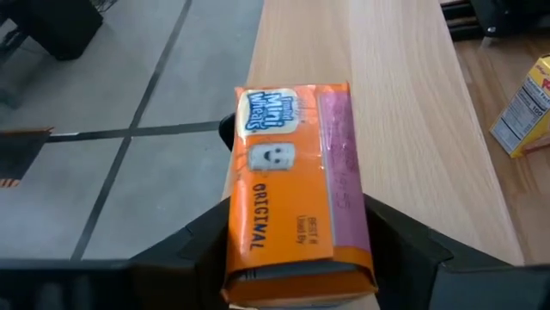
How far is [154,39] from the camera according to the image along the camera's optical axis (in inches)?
97.78

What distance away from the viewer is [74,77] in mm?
2495

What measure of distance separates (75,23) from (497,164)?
3454 millimetres

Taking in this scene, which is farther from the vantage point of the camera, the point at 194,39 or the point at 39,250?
the point at 194,39

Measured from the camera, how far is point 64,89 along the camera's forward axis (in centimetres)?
243.8

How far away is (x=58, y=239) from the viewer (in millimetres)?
1552

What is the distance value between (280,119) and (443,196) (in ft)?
0.483

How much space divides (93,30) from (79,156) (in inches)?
66.46

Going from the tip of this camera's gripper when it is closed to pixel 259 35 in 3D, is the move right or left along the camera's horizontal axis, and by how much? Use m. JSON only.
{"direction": "left", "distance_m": 0.031}

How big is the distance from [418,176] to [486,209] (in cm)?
4.3

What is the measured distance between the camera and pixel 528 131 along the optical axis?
286 mm

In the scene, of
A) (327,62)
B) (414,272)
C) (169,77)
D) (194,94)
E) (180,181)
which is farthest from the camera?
(169,77)

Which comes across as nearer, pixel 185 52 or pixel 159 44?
pixel 185 52

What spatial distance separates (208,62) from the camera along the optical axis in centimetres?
207.1

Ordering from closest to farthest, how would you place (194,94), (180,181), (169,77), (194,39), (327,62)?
(327,62) < (180,181) < (194,94) < (169,77) < (194,39)

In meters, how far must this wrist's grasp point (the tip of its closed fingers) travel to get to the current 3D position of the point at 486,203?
0.136

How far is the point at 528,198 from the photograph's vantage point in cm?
29.7

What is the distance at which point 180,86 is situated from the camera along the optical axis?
6.574 feet

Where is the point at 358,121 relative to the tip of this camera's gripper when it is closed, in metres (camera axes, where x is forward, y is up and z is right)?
(0.117, 0.048, 0.057)

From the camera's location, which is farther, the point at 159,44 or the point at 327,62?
the point at 159,44

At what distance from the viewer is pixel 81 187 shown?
1725 millimetres

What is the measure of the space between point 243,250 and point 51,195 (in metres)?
2.224

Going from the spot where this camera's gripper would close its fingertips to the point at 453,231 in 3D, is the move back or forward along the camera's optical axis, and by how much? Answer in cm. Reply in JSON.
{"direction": "forward", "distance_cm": 5.9}

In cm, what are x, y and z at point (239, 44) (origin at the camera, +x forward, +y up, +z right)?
(209.1, 85.2, -28.3)

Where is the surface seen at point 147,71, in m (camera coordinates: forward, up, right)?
(2.229, 0.689, -1.044)

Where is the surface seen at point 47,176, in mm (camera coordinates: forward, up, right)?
(1864, -131, -1553)

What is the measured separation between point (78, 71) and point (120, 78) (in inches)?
23.77
